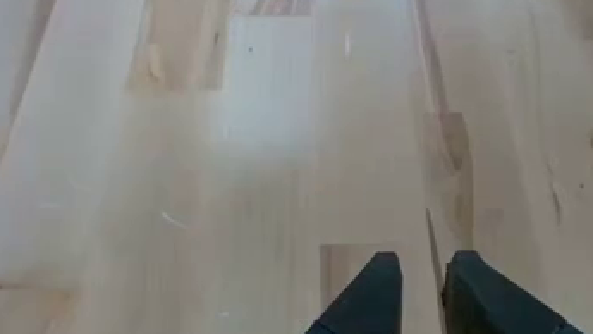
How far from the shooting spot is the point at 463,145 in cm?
24.1

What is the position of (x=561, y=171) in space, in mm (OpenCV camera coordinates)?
(116, 2, 230)

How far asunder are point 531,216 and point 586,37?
0.382 ft

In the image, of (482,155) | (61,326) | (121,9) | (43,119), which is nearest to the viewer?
(61,326)

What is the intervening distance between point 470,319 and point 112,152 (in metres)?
0.201

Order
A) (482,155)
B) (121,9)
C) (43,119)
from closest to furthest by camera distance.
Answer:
(482,155) → (43,119) → (121,9)

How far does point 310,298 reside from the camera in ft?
0.685

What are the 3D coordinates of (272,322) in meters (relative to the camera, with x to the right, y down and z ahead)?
(-0.008, 0.056, 0.205)

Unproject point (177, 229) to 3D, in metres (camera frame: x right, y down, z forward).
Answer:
(-0.045, 0.025, 0.229)

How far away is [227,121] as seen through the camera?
0.843 ft

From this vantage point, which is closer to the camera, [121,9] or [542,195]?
[542,195]

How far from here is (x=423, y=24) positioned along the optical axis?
28.4cm

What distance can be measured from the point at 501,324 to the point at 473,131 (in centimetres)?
18.6

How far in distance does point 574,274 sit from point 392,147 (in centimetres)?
9.2

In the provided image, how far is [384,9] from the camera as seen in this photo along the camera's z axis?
0.291 m

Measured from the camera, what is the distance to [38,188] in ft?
0.801

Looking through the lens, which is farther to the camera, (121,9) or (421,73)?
(121,9)

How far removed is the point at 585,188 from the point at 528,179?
2.5 cm

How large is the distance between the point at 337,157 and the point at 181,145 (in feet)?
0.219

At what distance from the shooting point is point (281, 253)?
0.721 feet

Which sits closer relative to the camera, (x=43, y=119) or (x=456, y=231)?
(x=456, y=231)

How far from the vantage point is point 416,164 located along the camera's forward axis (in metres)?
0.238

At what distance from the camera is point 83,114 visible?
0.264 m
